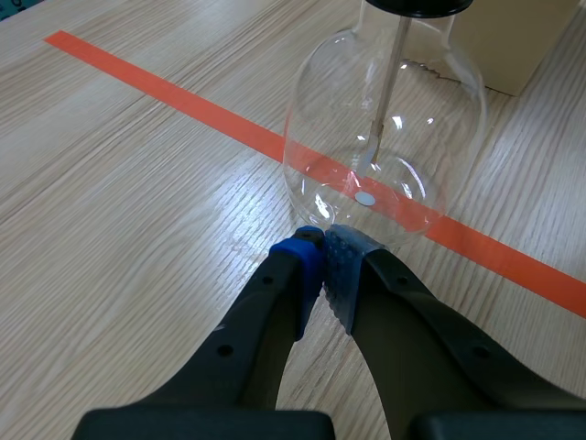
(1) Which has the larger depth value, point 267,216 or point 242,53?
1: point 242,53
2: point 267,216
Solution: 1
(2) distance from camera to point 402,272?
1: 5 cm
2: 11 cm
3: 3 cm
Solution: 2
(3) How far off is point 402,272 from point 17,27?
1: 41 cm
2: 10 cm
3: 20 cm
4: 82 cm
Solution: 1
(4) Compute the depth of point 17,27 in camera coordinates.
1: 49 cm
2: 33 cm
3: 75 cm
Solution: 2
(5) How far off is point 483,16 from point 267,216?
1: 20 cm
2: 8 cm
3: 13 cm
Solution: 1
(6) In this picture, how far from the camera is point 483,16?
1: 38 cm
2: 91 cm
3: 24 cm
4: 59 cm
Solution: 3
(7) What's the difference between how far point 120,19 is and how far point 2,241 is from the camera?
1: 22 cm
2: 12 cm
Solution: 2
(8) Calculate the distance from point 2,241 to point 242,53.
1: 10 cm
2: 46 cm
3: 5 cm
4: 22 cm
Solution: 4
